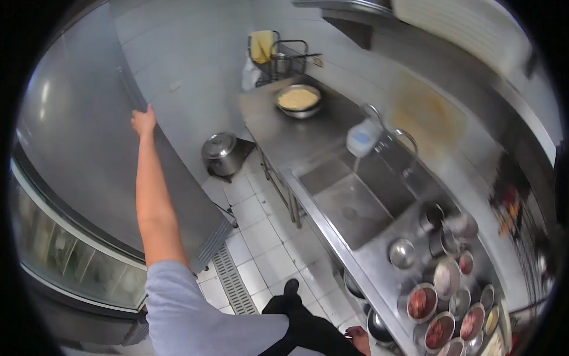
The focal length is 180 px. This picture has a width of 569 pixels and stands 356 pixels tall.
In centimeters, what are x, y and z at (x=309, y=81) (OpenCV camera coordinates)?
(18.4, -73.7, 125.0)

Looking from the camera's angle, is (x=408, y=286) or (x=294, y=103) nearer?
(x=408, y=286)

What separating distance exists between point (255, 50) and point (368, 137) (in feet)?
3.53

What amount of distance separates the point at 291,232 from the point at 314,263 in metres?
0.34

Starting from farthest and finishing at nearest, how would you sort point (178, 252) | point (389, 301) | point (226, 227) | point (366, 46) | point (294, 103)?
point (226, 227) → point (294, 103) → point (366, 46) → point (389, 301) → point (178, 252)

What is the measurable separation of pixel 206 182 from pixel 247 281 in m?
1.14

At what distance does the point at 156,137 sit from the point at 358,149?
96.3 cm

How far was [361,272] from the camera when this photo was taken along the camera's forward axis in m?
0.60

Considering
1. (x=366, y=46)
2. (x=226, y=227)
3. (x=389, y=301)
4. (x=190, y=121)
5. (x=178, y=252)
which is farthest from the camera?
(x=190, y=121)

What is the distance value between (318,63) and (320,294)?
1670mm

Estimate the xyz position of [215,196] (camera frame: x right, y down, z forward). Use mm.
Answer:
(-724, 191, 1803)

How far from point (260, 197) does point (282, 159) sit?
85.6 cm

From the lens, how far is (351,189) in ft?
3.78

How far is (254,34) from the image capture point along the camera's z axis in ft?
3.62

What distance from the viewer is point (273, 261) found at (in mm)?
1384

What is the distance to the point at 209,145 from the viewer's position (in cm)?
172.4

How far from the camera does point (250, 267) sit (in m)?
1.36

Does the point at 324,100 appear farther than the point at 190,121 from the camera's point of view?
No

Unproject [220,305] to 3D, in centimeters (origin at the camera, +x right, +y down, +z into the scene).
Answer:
(-51.3, 99.7, 111.3)

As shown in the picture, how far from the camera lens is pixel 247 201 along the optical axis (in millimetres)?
1780

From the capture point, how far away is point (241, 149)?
1903mm

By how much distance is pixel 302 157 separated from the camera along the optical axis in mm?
1048
